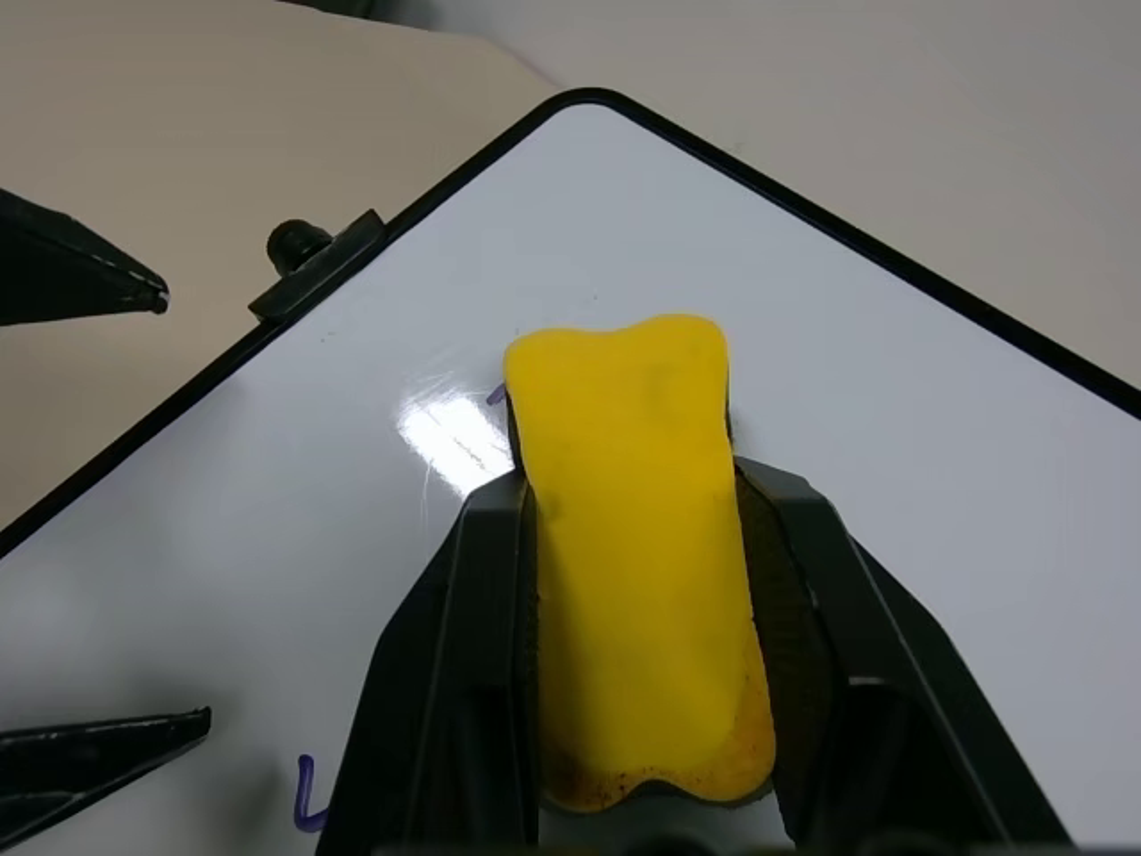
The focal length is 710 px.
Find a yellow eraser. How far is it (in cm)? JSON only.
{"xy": [637, 551], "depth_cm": 9.1}
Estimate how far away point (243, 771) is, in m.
0.104
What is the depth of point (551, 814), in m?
0.097
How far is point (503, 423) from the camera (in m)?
0.127
